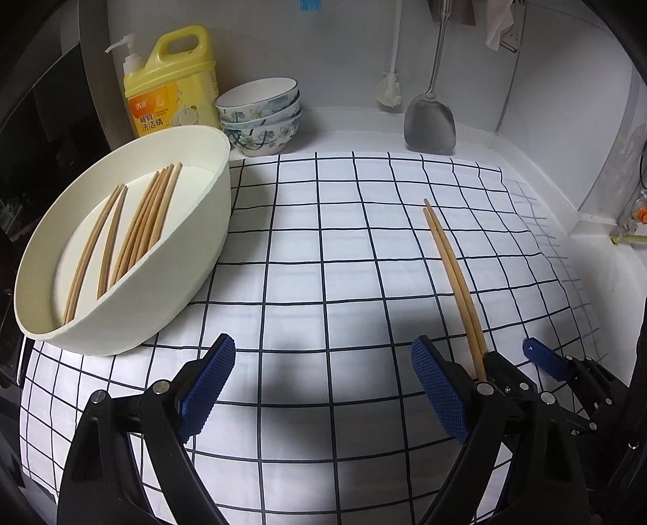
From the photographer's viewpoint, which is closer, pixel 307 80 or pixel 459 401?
pixel 459 401

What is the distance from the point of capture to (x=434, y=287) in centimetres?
20.0

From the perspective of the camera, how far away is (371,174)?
0.28 m

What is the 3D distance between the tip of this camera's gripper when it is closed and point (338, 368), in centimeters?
4.5

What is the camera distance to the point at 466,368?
0.16 meters

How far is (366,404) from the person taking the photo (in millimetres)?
145

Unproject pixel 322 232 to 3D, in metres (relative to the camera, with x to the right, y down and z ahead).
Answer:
(-0.001, -0.036, 0.234)

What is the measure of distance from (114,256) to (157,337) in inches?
4.19

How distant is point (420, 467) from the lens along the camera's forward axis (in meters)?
0.12

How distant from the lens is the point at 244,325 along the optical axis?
17.6cm

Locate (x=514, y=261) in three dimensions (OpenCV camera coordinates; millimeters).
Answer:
(214, -10, 219)

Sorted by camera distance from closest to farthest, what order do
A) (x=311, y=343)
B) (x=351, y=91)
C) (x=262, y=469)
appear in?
(x=262, y=469)
(x=311, y=343)
(x=351, y=91)

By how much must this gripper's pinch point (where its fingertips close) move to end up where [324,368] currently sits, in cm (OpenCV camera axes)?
(0.1, 3.3, 3.0)

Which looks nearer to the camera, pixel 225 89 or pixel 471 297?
pixel 471 297

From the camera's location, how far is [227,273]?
7.97 inches

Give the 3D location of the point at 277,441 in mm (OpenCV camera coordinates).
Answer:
(-29, 108, 128)

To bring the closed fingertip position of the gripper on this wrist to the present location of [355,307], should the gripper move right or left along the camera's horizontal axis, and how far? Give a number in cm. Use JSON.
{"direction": "right", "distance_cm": 2.5}

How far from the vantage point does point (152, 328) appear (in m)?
0.15

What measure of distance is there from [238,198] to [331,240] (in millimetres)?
125

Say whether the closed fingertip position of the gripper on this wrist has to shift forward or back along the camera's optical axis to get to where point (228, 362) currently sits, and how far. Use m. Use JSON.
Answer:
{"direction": "back", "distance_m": 0.029}

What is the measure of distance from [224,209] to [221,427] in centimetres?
16.5

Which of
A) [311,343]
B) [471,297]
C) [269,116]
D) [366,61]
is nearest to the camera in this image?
[311,343]

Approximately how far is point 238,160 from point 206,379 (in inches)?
11.49

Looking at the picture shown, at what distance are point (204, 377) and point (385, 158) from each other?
307 mm

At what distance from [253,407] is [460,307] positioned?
179 millimetres

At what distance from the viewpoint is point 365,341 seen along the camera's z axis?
172 millimetres
